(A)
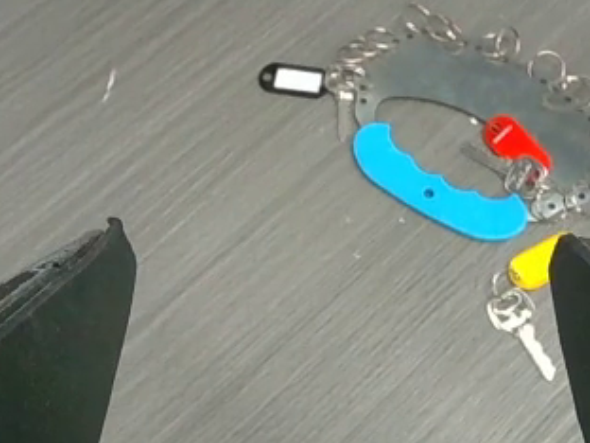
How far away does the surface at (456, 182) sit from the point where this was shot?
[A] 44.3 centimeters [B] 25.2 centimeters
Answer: [A]
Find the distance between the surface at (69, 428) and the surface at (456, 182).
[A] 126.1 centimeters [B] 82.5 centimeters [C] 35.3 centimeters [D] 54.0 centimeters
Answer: [C]
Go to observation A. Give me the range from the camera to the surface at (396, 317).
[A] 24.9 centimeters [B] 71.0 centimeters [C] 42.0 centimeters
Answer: [C]
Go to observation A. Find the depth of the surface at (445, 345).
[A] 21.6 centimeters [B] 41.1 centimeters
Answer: [B]
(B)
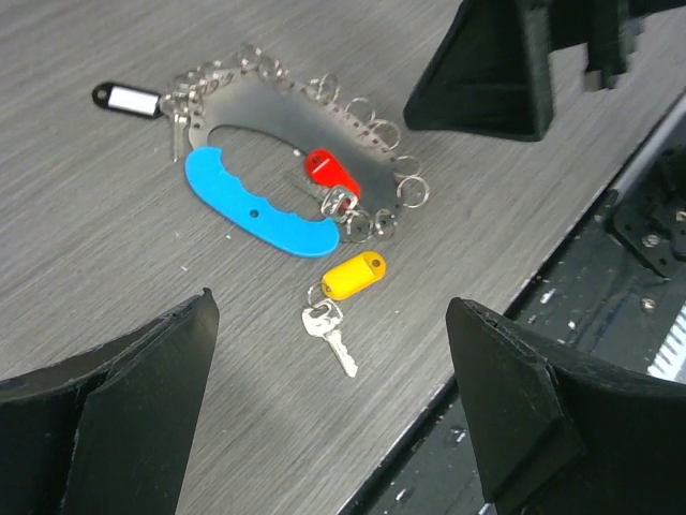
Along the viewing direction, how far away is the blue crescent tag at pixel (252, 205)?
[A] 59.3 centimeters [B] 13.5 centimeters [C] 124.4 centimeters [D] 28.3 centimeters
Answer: [D]
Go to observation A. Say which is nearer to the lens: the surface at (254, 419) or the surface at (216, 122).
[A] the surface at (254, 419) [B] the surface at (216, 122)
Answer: [A]
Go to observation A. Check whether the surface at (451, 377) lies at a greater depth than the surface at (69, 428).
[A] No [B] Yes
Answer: [B]
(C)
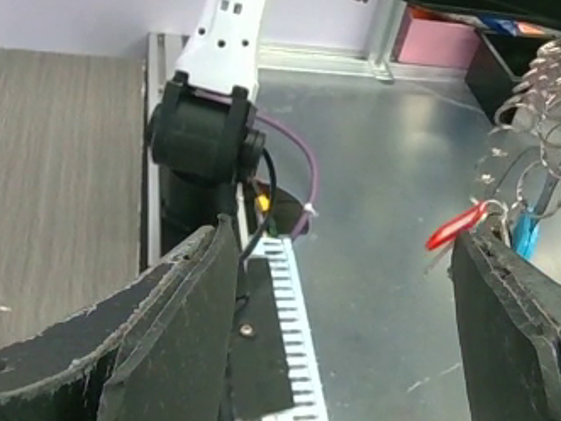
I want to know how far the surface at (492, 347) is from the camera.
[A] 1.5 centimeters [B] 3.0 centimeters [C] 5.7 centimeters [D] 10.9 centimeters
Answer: [D]
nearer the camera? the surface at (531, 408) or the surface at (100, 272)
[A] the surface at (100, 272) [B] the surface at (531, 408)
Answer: [B]
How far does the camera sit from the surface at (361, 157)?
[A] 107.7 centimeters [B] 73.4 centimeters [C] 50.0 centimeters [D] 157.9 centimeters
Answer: [B]
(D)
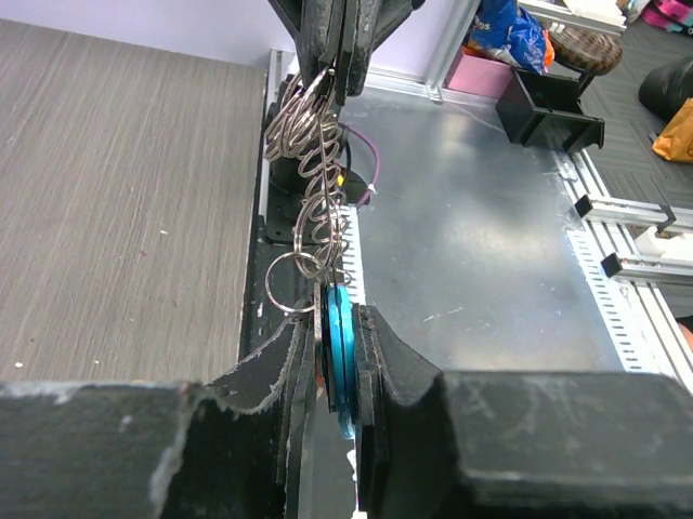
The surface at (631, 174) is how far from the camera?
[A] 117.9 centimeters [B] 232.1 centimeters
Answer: [B]
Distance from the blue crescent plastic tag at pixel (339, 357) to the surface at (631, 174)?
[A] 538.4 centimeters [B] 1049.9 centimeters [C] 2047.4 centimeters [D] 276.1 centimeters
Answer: [D]
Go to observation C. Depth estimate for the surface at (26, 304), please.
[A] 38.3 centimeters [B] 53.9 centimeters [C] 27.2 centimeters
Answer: [B]
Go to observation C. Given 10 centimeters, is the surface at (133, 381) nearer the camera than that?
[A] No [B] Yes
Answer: [B]
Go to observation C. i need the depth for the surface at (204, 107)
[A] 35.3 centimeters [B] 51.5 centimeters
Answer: [B]
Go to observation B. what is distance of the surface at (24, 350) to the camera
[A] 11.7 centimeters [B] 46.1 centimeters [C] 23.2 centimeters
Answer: [C]
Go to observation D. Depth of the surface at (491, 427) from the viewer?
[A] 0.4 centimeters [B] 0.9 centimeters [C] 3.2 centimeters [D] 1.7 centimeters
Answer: [C]
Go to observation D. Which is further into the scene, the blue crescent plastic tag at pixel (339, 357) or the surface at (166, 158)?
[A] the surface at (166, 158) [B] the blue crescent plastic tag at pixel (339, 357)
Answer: [A]
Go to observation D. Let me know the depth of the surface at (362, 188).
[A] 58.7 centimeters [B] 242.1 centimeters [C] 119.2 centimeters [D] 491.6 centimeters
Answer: [A]
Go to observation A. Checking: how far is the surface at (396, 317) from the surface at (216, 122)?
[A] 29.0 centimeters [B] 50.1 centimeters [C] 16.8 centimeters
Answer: [C]
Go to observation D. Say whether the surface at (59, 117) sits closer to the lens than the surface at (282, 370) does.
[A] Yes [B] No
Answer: [B]
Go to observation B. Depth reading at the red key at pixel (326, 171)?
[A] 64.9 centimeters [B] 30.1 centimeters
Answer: [B]
